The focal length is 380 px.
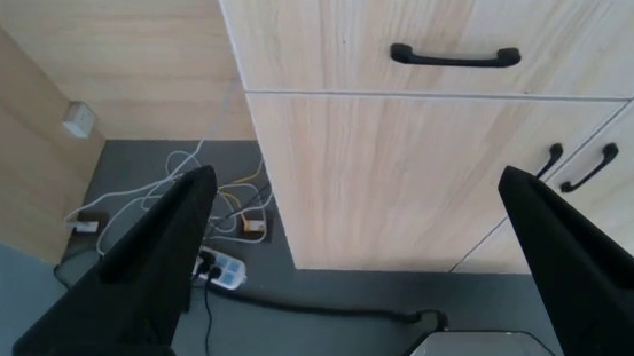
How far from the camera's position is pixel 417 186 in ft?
2.052

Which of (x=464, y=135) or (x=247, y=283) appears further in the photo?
(x=247, y=283)

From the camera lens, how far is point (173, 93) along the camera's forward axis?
3.611 ft

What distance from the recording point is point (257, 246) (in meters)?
1.110

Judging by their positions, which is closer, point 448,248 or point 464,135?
point 464,135

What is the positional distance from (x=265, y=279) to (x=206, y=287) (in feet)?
0.508

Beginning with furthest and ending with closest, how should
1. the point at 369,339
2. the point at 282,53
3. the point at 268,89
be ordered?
the point at 369,339 > the point at 268,89 > the point at 282,53

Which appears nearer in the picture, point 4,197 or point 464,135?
point 464,135

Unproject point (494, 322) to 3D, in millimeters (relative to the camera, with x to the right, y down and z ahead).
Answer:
(483, 392, 1011)

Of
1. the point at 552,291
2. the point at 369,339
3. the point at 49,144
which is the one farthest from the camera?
the point at 49,144

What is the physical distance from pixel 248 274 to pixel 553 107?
859 millimetres

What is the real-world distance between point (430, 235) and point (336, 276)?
35.7 centimetres

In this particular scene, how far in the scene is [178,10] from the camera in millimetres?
878

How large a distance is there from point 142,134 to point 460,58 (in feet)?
3.713

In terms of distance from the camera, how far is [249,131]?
1.225 metres

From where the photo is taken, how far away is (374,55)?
1.296 feet

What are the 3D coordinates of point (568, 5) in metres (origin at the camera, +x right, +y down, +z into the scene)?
(0.223, -0.153, 0.337)

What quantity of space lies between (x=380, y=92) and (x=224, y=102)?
76.5cm

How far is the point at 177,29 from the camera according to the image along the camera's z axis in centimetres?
91.7

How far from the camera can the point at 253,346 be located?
985 mm

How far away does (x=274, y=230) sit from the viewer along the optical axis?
3.700 feet

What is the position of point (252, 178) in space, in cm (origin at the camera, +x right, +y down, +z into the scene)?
(-19.5, 0.1, 120.1)

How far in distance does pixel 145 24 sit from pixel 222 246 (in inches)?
23.43
